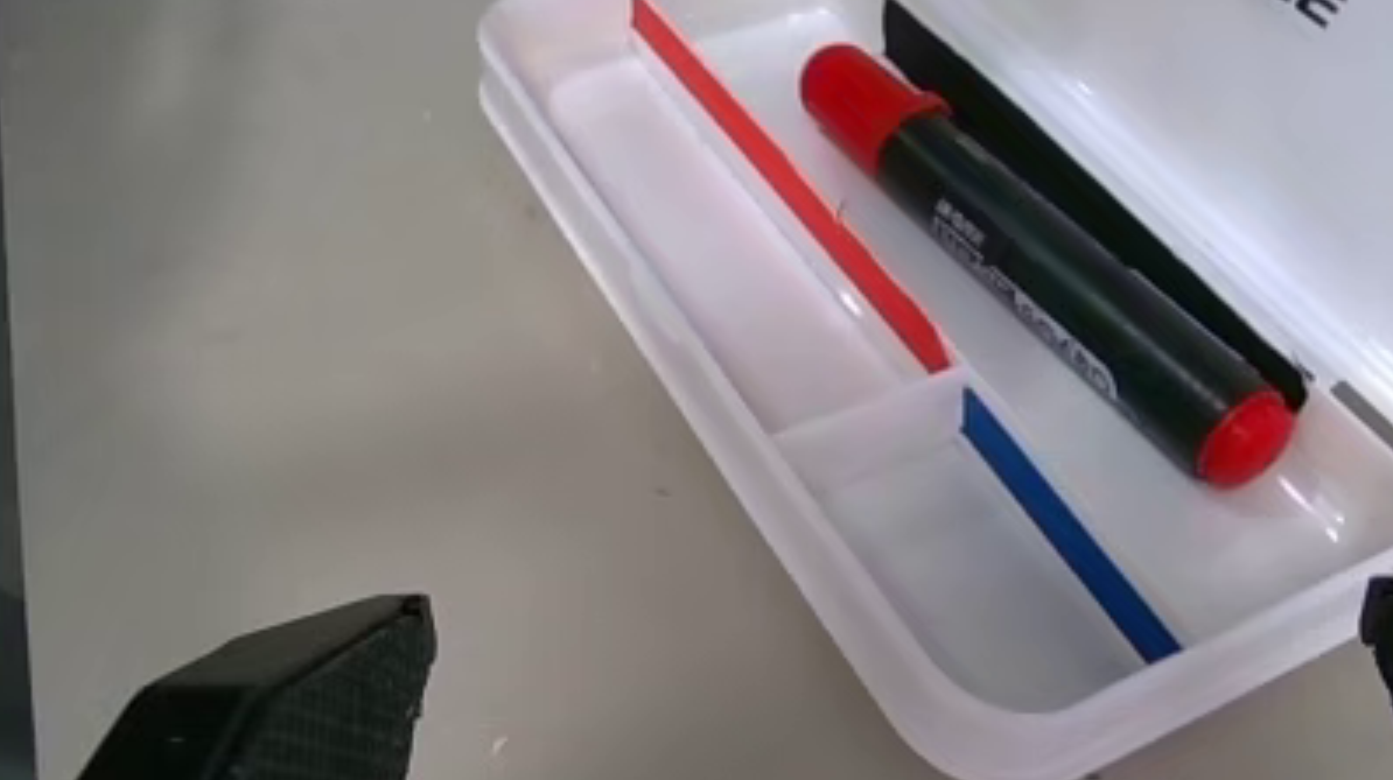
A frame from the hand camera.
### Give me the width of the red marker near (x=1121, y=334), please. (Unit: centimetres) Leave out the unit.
1.8

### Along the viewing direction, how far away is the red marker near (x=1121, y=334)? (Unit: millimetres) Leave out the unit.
243

